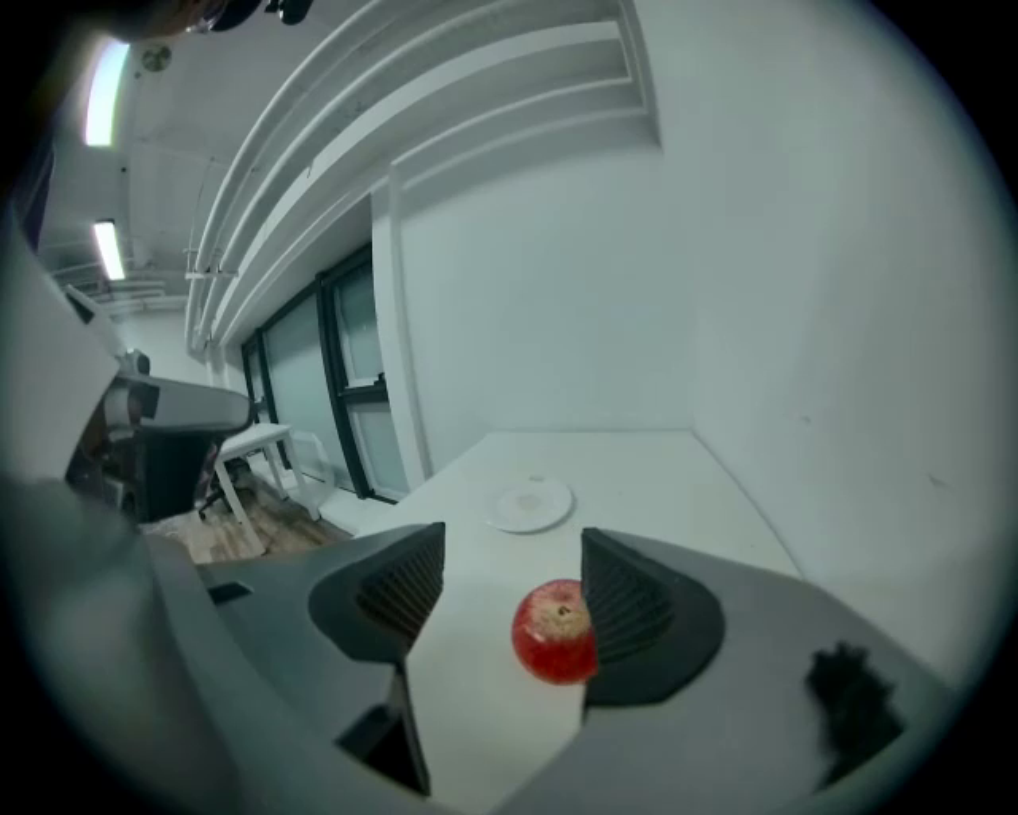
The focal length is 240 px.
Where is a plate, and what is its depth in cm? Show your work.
Pixel: (535, 505)
Edge pixels: (490, 504), (571, 504)
Apparent span = 571 - 490 = 81 px
Physical span ~ 13.3 cm
Depth = focal length * physical span / apparent span = 240 * 13.3 / 81 = 39.4 cm
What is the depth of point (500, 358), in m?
0.74
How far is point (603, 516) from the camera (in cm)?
32.5
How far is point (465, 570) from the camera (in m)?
0.26
